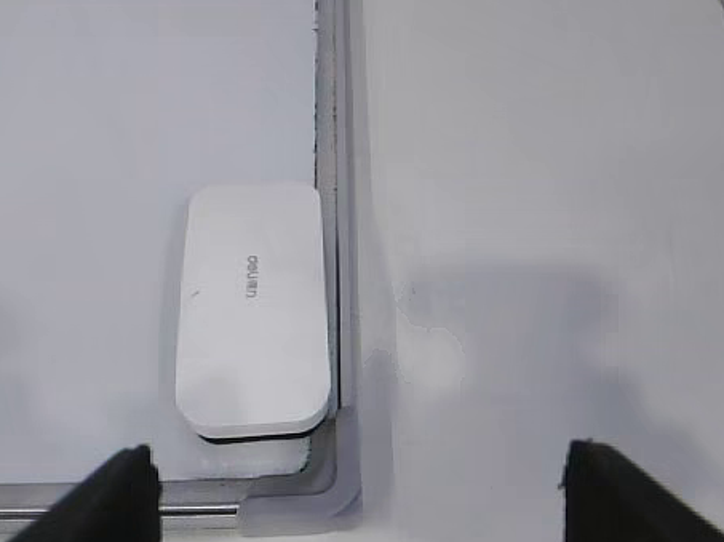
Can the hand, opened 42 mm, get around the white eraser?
No.
